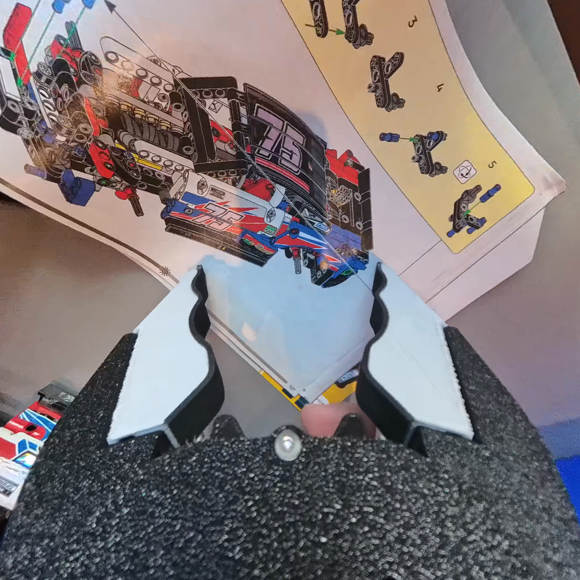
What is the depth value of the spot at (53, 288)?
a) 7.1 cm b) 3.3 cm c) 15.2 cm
c

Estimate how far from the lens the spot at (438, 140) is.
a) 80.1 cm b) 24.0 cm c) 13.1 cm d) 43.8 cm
c

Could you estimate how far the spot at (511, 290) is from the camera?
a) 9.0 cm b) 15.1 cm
b

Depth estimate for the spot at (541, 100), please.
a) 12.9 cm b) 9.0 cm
a

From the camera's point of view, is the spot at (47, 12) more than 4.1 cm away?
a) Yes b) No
a

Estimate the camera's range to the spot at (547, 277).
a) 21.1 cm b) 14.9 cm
b

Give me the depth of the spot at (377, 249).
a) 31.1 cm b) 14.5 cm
b

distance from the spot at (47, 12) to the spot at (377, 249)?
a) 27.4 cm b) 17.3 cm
b

